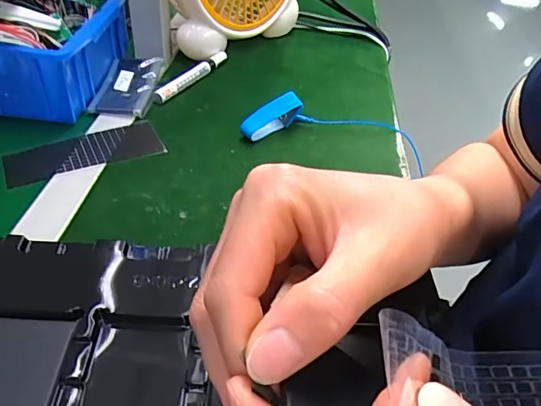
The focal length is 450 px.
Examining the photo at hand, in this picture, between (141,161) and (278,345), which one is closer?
(278,345)

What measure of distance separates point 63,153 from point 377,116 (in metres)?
0.346

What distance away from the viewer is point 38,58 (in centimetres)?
42.2

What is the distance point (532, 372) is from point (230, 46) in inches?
21.85

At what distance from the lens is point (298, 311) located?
0.135 m

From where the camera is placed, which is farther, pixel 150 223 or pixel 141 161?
pixel 141 161

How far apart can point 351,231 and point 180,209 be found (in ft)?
0.863

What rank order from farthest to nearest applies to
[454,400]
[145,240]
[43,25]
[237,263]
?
[43,25] → [145,240] → [237,263] → [454,400]

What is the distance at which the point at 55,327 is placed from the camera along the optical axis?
0.240 m

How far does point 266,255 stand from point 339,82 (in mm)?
484

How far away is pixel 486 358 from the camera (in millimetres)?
178

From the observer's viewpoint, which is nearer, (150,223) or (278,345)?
(278,345)

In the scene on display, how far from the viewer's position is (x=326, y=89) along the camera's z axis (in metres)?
0.578

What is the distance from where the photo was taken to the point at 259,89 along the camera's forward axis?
0.572 meters

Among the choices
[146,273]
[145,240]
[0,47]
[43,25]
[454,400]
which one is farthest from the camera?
[43,25]

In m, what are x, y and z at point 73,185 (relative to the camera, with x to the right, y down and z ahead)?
(-0.183, -0.016, 0.414)

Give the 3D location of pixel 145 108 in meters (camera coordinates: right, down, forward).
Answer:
(-0.139, -0.105, 0.496)

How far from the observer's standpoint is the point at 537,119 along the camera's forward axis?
297mm

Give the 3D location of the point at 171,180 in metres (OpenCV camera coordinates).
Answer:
(-0.093, -0.022, 0.424)

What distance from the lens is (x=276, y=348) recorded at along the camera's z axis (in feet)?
0.435

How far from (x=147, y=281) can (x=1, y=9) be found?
1.254ft

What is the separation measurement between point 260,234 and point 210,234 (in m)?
0.234

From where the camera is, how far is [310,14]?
711 mm
